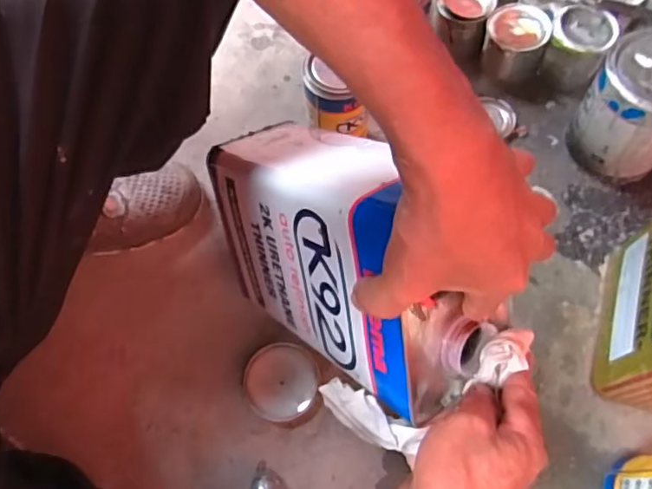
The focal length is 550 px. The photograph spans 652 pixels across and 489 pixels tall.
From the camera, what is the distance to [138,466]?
552 millimetres

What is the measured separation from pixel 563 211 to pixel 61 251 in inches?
20.82

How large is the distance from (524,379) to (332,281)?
0.485 ft

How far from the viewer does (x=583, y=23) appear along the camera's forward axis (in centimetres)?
67.2

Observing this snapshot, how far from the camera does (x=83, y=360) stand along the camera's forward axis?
0.59 meters

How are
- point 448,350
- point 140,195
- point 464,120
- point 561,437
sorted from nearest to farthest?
1. point 464,120
2. point 448,350
3. point 561,437
4. point 140,195

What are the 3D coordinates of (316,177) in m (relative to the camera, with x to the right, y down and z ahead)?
(-0.007, -0.047, 0.390)

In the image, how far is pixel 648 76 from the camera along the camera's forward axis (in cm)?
55.5

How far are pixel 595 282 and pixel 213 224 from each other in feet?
1.43

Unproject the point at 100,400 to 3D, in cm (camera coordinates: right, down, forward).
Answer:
(-23.8, 16.5, 57.9)

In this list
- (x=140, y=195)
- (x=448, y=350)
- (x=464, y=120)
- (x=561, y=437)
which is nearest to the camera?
(x=464, y=120)

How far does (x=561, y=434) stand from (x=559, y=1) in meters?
0.50

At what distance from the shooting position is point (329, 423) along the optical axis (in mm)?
564

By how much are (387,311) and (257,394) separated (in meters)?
0.30

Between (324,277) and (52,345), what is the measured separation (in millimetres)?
370

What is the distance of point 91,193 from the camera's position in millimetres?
410

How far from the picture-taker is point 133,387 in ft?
1.92

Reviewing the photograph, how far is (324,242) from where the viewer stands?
377 mm

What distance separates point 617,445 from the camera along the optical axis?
0.55m

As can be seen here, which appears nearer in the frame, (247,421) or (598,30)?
(247,421)

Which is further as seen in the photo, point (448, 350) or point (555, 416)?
point (555, 416)

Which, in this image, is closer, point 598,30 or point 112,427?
point 112,427

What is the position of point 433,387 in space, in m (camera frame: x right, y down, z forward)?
(0.079, 0.105, 0.405)
